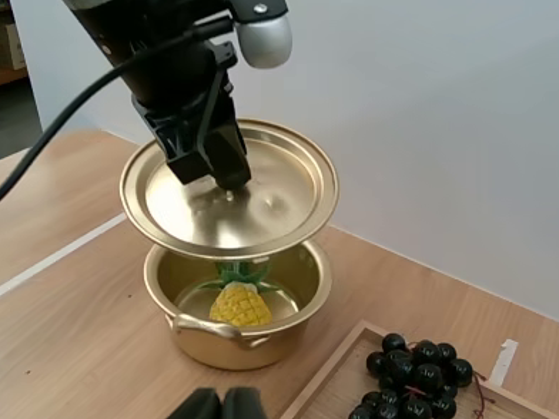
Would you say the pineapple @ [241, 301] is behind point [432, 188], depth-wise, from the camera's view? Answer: No
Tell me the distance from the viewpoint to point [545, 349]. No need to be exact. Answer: Approx. 53 centimeters
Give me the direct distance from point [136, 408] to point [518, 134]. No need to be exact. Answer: Approx. 41 centimeters
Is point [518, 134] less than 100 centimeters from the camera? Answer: Yes
